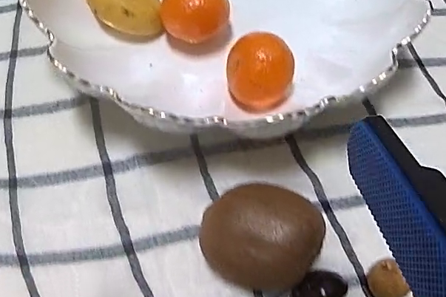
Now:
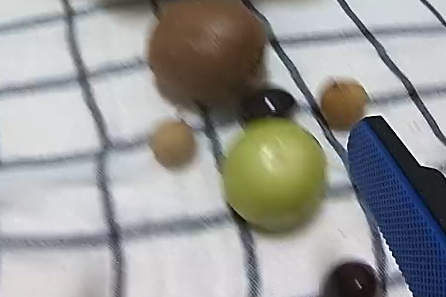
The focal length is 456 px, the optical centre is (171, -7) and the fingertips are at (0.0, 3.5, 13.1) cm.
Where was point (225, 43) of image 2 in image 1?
[284, 250]
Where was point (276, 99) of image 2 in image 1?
[330, 286]
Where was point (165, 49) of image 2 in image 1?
[220, 247]
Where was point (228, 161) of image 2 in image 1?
out of view
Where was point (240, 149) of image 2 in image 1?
out of view
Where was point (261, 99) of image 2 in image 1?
[315, 284]
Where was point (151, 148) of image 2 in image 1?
out of view
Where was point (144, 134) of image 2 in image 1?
out of view
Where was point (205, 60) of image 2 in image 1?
[264, 265]
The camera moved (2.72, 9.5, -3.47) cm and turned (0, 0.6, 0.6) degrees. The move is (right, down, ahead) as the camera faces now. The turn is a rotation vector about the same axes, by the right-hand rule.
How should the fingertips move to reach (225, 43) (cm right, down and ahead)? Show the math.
In image 1: (284, 250)
Lens distortion: too large to triangulate
Depth by eye ≈ 21.8 cm
Right of the camera = (x - centre x) * depth / focal length = (225 - 171) * 21.8 / 456 = 2.6 cm
Down from the camera = (y - centre y) * depth / focal length = (43 - (-7)) * 21.8 / 456 = 2.4 cm
Offset = (right, down, depth) - fingertips = (2.6, 2.4, 21.8) - (0.0, 3.5, 13.1) = (2.6, -1.1, 8.7) cm
Between the fingers? no
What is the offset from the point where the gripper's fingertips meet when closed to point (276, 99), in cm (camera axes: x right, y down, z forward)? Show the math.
In image 1: (330, 286)
Lens distortion: too large to triangulate
Depth by eye ≈ 21.9 cm
Right of the camera ≈ 5.2 cm
Down from the camera ≈ 5.3 cm
Offset = (right, down, depth) - fingertips = (5.2, 5.3, 21.9) - (0.0, 3.5, 13.1) = (5.2, 1.8, 8.8) cm
Between the fingers? no
